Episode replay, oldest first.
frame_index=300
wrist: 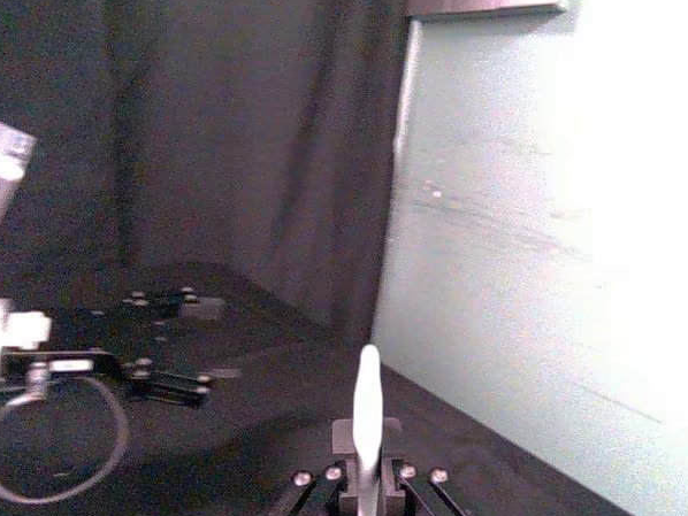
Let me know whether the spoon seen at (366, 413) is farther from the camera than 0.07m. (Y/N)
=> Y.
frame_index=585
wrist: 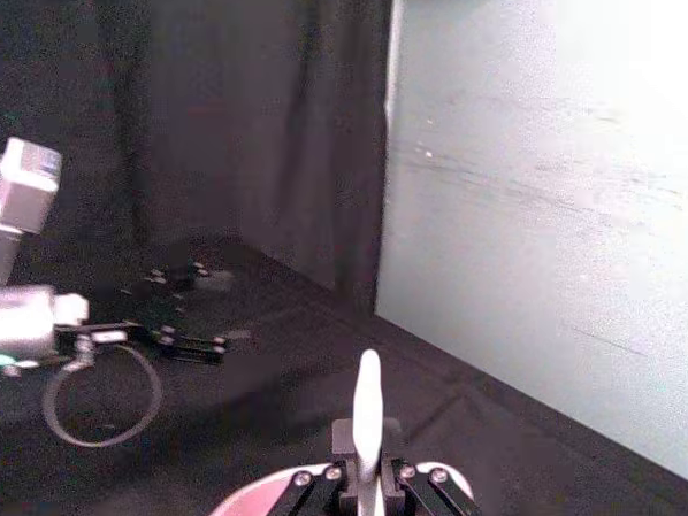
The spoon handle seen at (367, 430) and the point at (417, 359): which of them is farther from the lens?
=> The point at (417, 359) is the more distant one.
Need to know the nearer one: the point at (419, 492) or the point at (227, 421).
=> The point at (419, 492), it seems.
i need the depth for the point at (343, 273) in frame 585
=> Somewhere near 1.02m.
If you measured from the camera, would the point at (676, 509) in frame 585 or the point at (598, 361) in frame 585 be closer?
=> Closer: the point at (676, 509) in frame 585
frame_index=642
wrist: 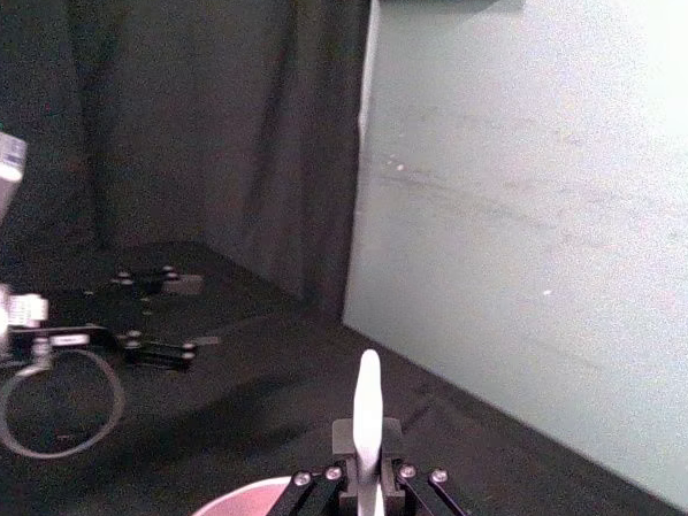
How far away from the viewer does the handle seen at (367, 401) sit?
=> 0.15m or so.
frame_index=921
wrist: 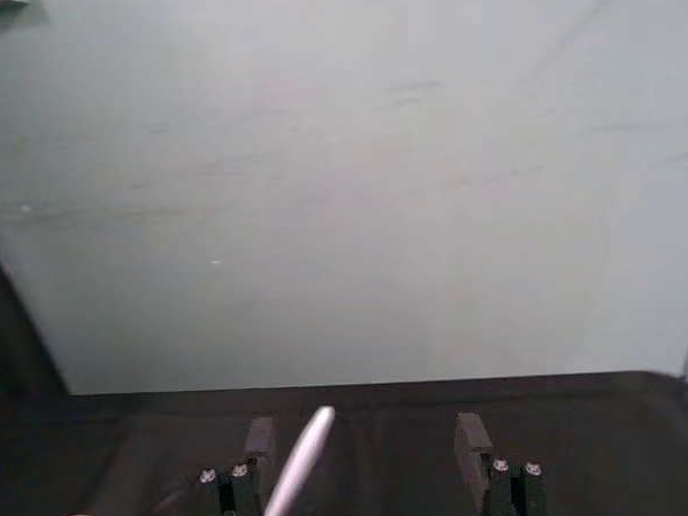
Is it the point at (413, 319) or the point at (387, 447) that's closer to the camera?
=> The point at (387, 447), by the look of it.
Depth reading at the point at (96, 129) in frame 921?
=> The camera is 0.73m from the point at (96, 129) in frame 921.
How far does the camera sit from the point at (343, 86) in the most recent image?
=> The point at (343, 86) in the most recent image sits about 0.67m away.
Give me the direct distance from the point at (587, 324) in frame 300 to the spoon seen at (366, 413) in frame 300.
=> That's roughly 0.65m.
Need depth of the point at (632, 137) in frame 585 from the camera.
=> It's about 0.64m away.
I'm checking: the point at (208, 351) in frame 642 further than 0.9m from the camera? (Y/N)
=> N.
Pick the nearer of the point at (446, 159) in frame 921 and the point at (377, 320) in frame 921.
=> The point at (446, 159) in frame 921 sits closer.
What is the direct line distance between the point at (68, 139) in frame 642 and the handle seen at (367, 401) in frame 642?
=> About 0.74m.
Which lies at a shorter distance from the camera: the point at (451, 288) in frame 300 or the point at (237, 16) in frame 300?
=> the point at (237, 16) in frame 300
